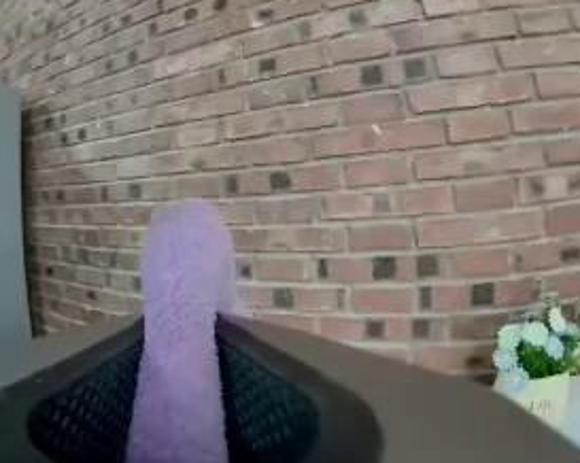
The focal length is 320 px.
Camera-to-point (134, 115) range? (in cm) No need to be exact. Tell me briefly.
Approximately 68 cm.
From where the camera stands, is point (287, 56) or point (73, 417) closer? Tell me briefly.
It looks like point (73, 417) is nearer.
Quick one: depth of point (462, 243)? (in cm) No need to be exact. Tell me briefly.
About 59 cm.
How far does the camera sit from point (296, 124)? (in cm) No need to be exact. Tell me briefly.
The depth is 61 cm.
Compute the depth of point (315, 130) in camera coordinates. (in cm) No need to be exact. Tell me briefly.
Approximately 61 cm.
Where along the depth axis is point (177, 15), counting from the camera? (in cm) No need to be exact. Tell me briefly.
It's about 61 cm away.
